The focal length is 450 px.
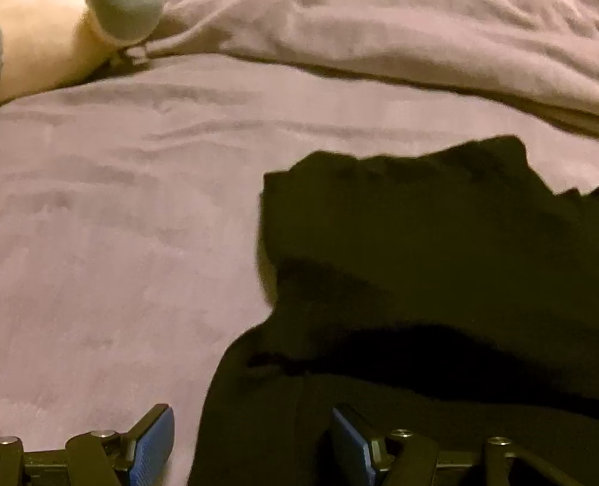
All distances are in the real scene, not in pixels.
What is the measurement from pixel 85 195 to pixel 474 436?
0.271 metres

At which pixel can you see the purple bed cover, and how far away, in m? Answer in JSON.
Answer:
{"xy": [11, 270], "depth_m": 0.219}

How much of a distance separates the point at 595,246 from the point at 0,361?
0.370 m

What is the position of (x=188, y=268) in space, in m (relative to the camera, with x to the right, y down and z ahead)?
(-0.059, 0.013, 0.234)

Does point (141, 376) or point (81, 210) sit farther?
point (81, 210)

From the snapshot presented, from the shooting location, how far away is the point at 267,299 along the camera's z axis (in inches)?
8.71

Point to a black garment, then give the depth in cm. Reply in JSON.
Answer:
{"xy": [457, 282], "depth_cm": 21.6}

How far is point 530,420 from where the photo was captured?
0.533 ft

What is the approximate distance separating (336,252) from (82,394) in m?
0.134

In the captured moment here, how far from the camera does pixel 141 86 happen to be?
0.424 metres

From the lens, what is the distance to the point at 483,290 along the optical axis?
21.4 centimetres

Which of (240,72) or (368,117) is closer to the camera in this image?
(368,117)

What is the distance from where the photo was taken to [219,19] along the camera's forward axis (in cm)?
49.6

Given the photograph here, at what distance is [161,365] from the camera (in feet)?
0.605

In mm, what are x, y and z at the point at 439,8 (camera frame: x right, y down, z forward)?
(195, -326, 529)

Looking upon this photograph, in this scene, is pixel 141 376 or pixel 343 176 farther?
pixel 343 176

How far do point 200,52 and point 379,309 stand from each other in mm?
453

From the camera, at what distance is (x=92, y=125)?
14.17 inches

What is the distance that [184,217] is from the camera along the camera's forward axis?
0.266 metres
